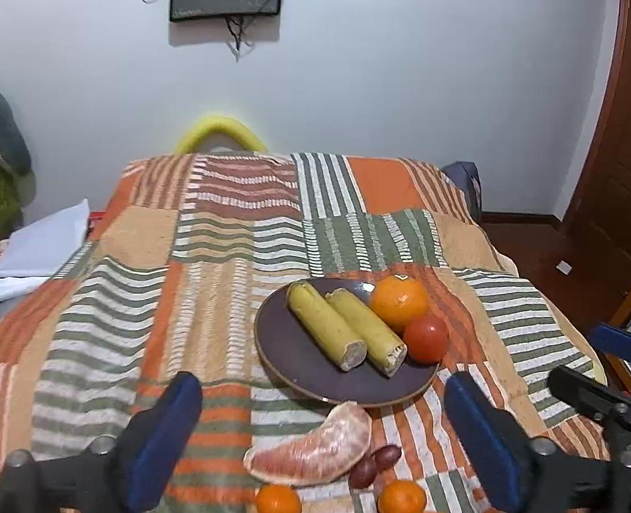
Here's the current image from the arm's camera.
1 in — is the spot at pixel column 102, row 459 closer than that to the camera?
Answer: No
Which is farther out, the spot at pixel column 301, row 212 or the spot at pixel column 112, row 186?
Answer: The spot at pixel column 112, row 186
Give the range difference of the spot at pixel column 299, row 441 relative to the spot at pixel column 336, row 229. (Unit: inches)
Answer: -11.6 in
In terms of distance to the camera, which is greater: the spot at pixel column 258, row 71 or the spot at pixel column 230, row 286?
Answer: The spot at pixel column 258, row 71
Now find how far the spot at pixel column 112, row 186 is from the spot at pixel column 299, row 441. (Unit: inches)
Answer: 56.1 in
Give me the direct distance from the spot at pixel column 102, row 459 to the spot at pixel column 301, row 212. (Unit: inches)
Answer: 20.3 in
